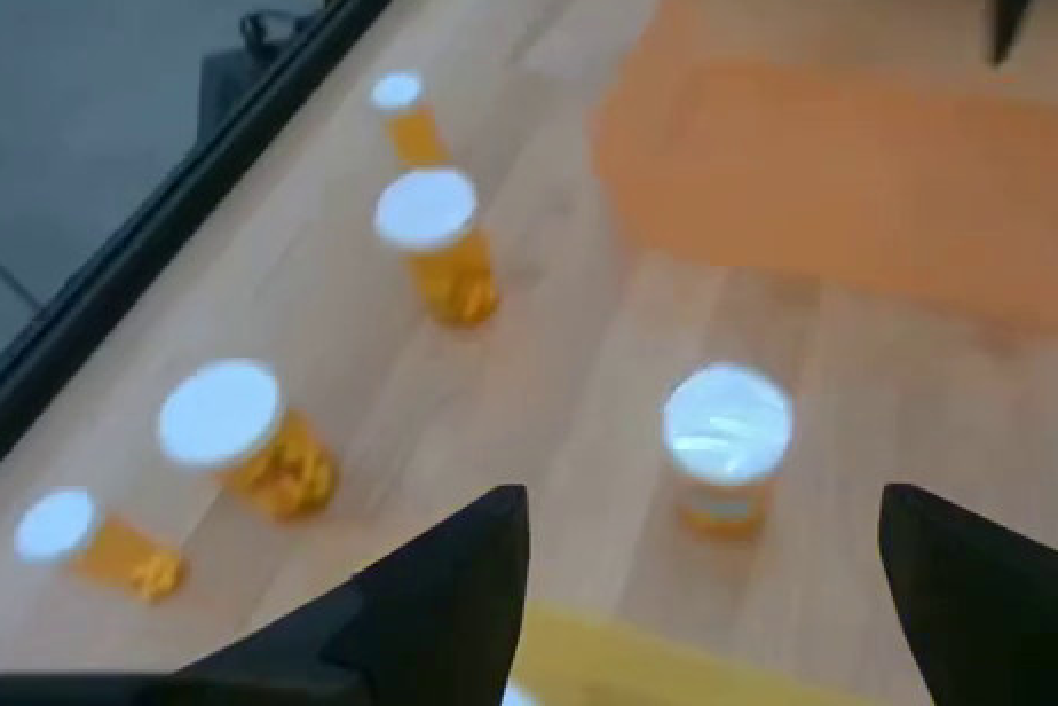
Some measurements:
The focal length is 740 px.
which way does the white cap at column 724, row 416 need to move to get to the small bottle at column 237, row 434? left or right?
left
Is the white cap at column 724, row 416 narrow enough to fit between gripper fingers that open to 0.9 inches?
no
